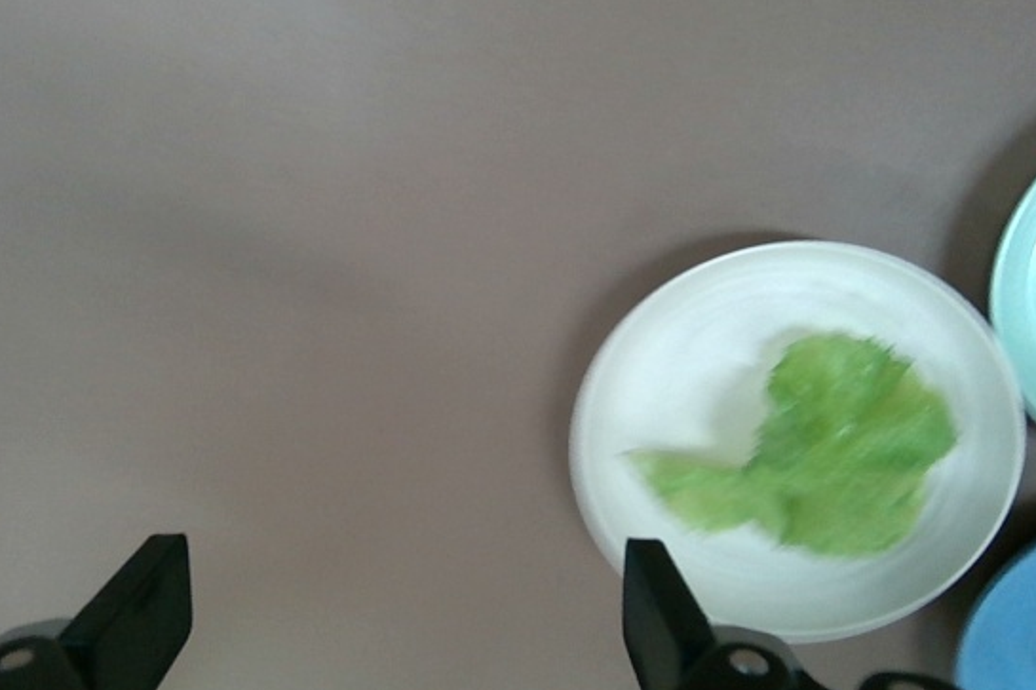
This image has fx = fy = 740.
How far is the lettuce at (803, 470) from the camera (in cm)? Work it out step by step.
Real size: about 14.2 cm
Edge pixels: (710, 533), (930, 386)
Apparent size = sqrt((930 - 710)^2 + (533 - 386)^2) = 265 px
Distance = focal length * real size / apparent size = 740 * 14.2 / 265 = 39.7 cm
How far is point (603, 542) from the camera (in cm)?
41.9
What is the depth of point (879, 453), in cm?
39.4
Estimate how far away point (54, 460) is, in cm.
50.5
